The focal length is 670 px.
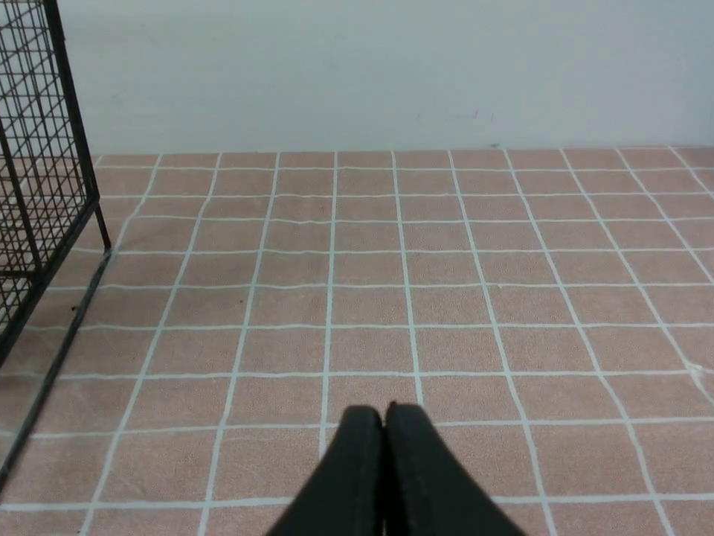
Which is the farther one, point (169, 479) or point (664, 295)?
point (664, 295)

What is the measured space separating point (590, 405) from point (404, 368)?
0.10 meters

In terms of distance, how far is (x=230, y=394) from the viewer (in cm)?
34.7

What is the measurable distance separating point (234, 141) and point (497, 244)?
252 mm

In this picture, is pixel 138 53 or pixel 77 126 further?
pixel 138 53

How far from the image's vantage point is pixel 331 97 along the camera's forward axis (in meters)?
0.56

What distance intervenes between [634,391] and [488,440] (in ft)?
0.29

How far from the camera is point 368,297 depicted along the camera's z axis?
0.42 meters

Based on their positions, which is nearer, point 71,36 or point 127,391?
point 127,391

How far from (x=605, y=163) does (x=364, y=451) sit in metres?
0.54

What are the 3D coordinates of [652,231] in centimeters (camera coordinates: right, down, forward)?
(21.3, -2.7, 48.7)

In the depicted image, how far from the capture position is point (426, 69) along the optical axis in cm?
55.3

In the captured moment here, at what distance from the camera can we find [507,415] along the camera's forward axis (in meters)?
0.34

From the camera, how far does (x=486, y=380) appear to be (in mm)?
358

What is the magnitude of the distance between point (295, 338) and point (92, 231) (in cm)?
18.5

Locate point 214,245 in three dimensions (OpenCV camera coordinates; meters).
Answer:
(-0.098, -0.016, 0.465)

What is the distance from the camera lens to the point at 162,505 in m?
0.29

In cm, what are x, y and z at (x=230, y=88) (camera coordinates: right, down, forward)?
(-10.3, -14.7, 55.8)

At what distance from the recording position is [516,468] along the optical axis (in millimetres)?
311

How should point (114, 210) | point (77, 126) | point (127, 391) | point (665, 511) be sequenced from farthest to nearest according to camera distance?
point (114, 210), point (77, 126), point (127, 391), point (665, 511)

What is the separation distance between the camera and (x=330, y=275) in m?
0.44

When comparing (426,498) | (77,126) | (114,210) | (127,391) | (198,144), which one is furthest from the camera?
(198,144)

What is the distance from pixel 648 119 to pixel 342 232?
301 mm
